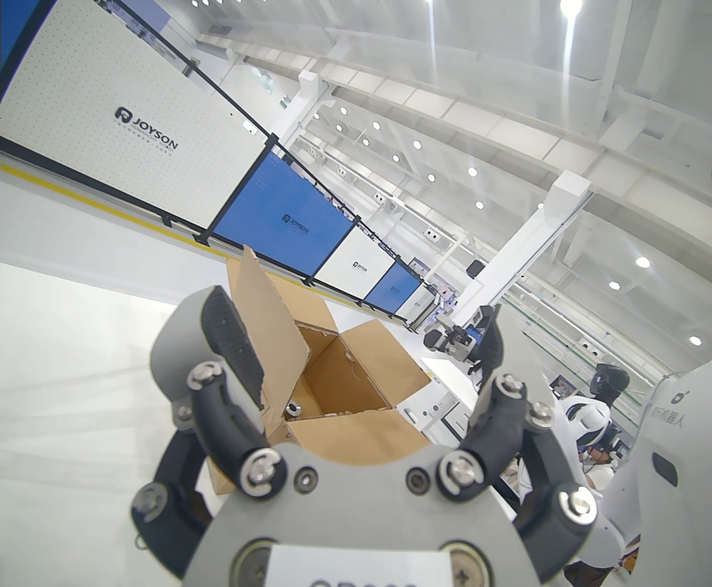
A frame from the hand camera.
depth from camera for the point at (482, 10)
Roughly 555.1 cm.
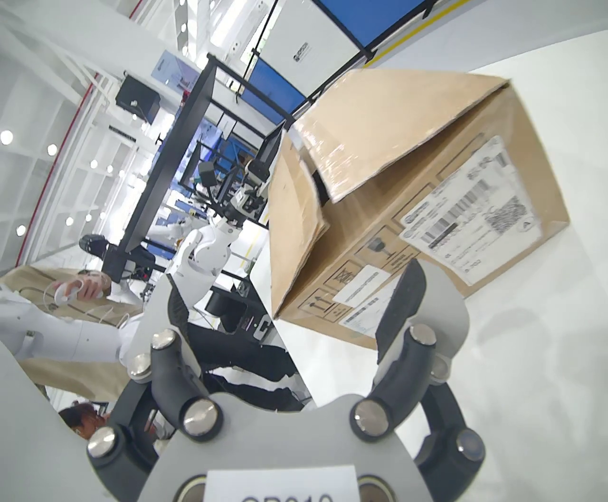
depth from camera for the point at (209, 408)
Roughly 6.1 cm.
